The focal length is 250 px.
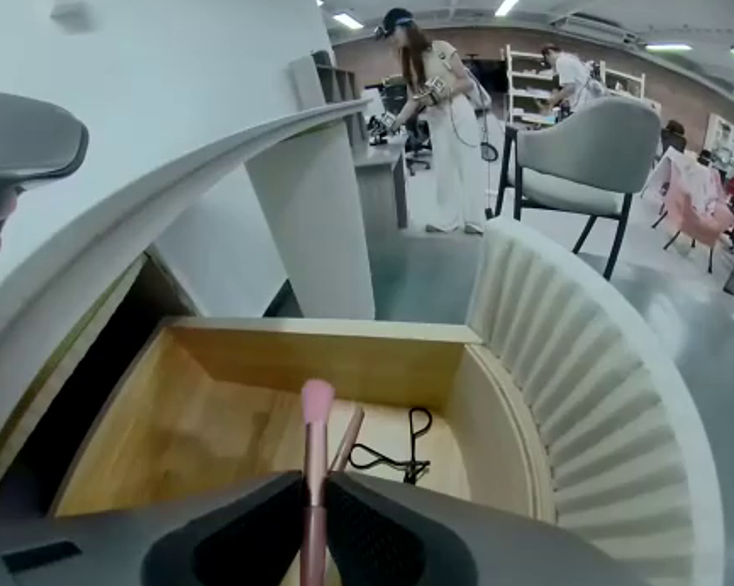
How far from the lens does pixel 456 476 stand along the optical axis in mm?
166

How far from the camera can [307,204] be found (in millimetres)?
627

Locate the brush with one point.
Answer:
[314, 493]

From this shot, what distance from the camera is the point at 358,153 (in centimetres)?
160.9

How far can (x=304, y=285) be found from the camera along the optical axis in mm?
805

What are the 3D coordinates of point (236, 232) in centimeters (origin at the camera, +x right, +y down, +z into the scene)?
(-45.4, -23.0, 84.8)

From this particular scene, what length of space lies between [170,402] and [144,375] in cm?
4.3

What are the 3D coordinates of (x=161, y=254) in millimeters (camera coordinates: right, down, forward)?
(-167, -39, 175)

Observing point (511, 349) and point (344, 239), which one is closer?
point (511, 349)

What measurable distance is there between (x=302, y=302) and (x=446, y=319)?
0.573 meters

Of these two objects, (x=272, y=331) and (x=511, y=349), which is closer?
(x=511, y=349)

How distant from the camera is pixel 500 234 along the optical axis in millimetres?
116

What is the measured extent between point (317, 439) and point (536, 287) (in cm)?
12.1

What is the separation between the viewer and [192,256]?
2.178ft

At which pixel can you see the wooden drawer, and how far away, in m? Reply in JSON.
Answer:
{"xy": [289, 353], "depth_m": 0.188}

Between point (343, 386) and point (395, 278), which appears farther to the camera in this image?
point (395, 278)

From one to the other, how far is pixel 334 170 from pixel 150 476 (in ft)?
2.221

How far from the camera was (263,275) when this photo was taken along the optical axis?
100.9cm

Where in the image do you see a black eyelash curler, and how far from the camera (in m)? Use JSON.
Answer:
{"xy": [412, 468], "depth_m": 0.173}

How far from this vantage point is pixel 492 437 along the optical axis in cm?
13.0
